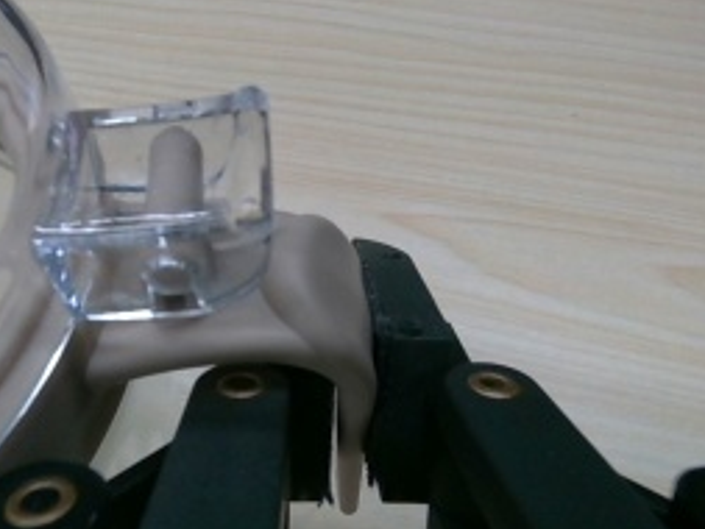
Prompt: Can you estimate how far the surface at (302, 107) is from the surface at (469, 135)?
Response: 6.2 cm

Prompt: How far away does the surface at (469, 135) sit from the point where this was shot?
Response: 22.6 cm

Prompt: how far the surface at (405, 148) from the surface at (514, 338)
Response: 7.8 cm

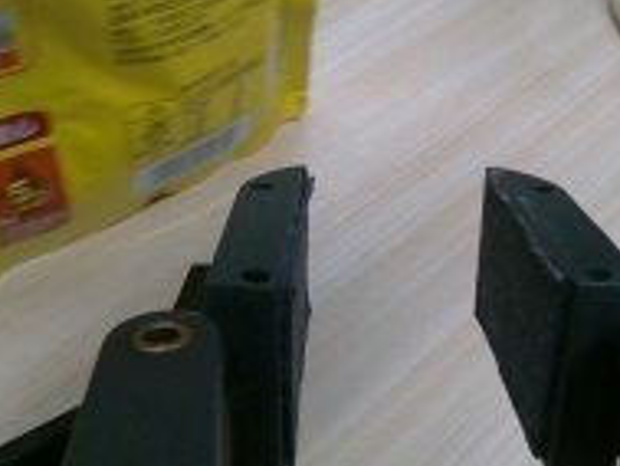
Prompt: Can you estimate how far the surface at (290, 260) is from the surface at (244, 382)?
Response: 1.5 cm

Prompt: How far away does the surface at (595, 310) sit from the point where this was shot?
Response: 7.8 cm

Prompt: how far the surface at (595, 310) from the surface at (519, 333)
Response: 1.5 cm

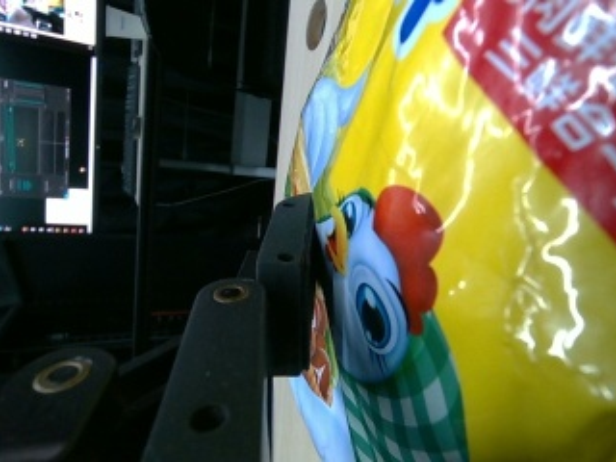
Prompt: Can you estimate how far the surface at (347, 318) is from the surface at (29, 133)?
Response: 171.1 cm

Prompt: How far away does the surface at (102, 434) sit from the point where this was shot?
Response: 6.1 cm

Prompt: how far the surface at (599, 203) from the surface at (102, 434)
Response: 7.3 cm

